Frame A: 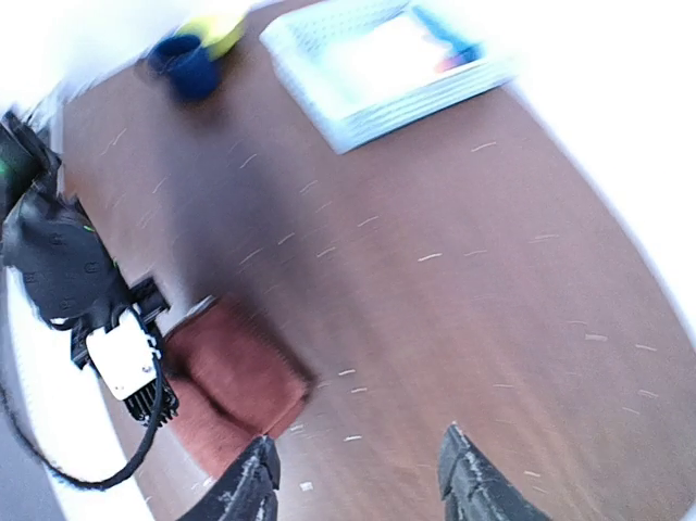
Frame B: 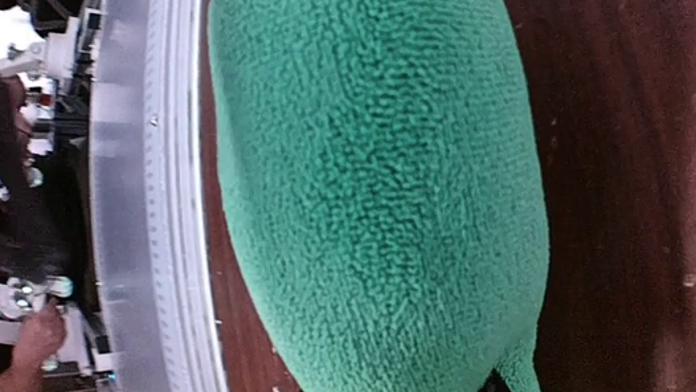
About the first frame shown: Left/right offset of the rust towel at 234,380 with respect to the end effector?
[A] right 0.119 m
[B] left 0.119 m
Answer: B
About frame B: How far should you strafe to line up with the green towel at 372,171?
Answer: Left 0.005 m
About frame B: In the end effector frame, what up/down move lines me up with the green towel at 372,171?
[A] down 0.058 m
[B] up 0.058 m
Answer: B
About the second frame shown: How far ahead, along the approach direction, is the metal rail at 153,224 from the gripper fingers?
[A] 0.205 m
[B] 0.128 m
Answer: A
